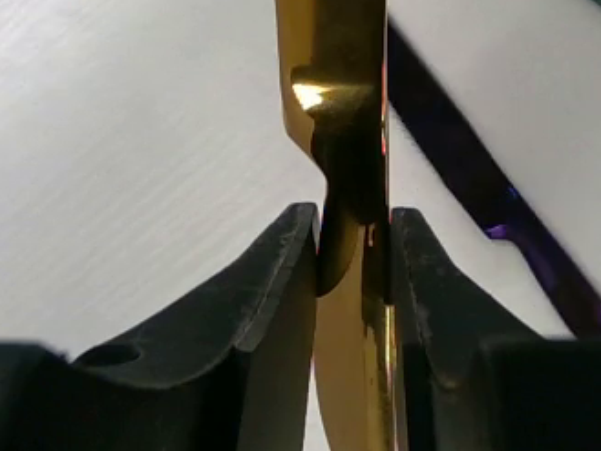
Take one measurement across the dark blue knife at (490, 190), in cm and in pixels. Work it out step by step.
Physical size ≈ 1.7 cm
Edges: (466, 210), (506, 179)
Size in the image = √((506 − 466)² + (210 − 179)²) = 51 px
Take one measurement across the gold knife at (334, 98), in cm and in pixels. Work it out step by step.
Physical size ≈ 1.7 cm
Edges: (283, 99), (387, 98)
Size in the image = √((387 − 283)² + (99 − 98)²) = 104 px
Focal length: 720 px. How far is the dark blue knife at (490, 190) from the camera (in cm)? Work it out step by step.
Depth = focal length × physical size / size in the image = 720 × 1.7 / 51 = 24.0 cm
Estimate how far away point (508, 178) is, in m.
0.244
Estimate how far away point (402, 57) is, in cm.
23.0
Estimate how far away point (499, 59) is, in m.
0.233
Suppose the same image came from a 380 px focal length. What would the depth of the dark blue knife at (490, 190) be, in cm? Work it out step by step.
Depth = focal length × physical size / size in the image = 380 × 1.7 / 51 = 12.7 cm
